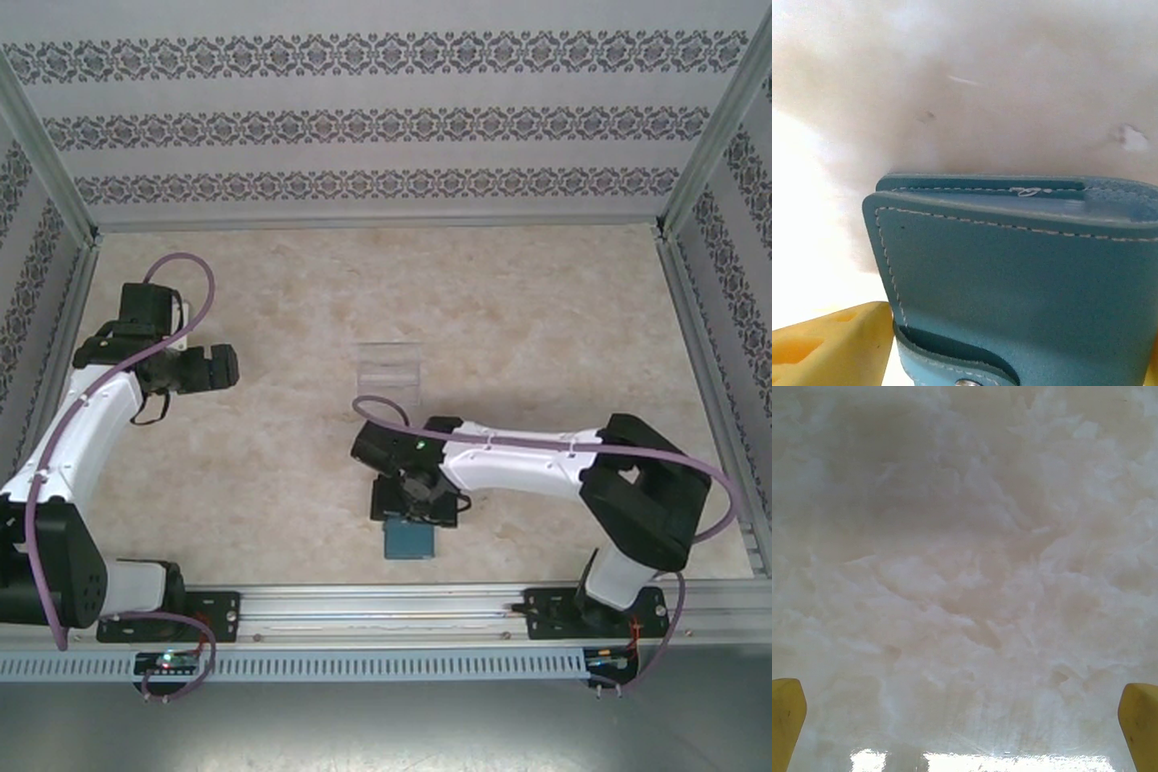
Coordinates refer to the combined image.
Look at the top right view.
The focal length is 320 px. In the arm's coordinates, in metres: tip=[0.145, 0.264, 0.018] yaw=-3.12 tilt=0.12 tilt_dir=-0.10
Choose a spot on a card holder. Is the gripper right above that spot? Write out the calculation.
Card holder: at (1027, 281)
Where the gripper would land: (1012, 316)
Offset right in the picture ≈ 0.005 m
Offset up in the picture ≈ 0.025 m
Picture right, in the arm's axes = (cos(yaw), sin(yaw)) = (cos(-3.12), sin(-3.12)) = (-1.000, -0.022)
Picture up, in the arm's axes = (-sin(yaw), cos(yaw)) = (0.022, -1.000)
Move = offset right * picture right + offset up * picture up = 0.005 * (-1.000, -0.022) + 0.025 * (0.022, -1.000) = (-0.004, -0.025) m
Goal = tip + move = (0.145, 0.264) + (-0.004, -0.025) = (0.141, 0.239) m
Distance to move = sqrt((-0.004)^2 + (-0.025)^2) = 0.025 m
Lined up (within 0.02 m)? 0.025 >= 0.02, so no
